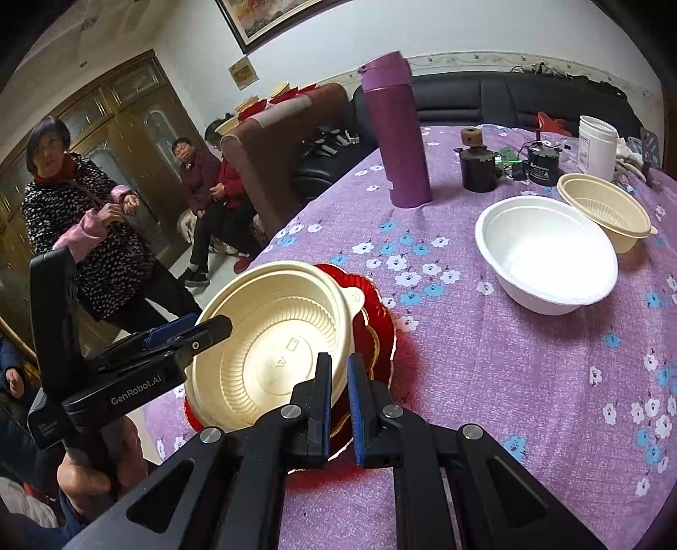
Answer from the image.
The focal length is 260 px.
Tell me how much more distant the surface at column 201, row 217 is than the surface at column 356, row 506. Answer: ~171.5 cm
What's the depth of the surface at column 168, row 230 in this frame? Answer: ~255.8 cm
What is the direct line distance between the surface at column 201, row 217 and the surface at column 290, row 159? Answer: ~100.0 cm
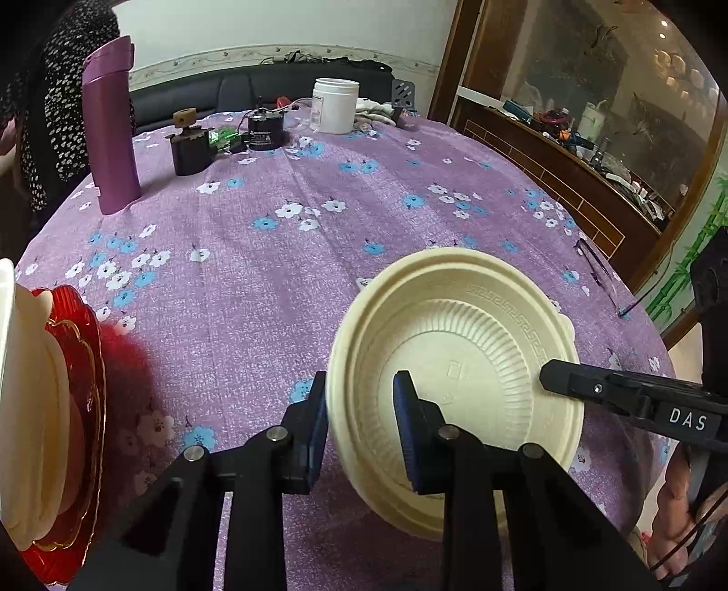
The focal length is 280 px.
Tell me how much more distant the surface at column 326, row 94 is than the surface at column 541, row 236. Answer: ~6.3 cm
What's the depth of the surface at column 219, row 459 in this frame? Answer: ~6.9 cm
What is the direct line distance between the surface at column 203, row 191 and the surface at column 326, row 94? Answer: ~29.7 cm
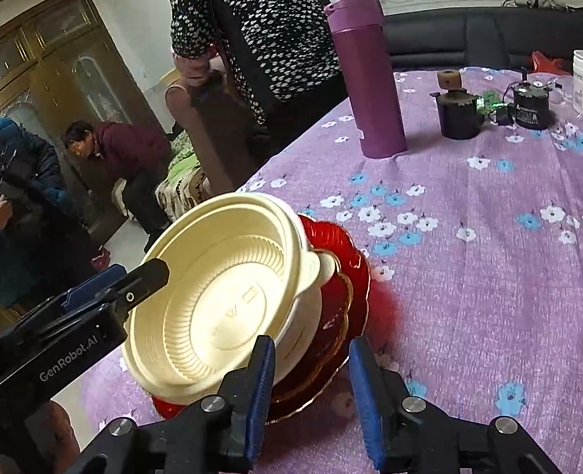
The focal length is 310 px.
What's the depth of the surface at column 422, row 316 in this frame? Answer: ~21.7 cm
What is the direct line distance between the surface at column 422, row 316 and the surface at column 350, row 286? Answer: ~6.4 cm
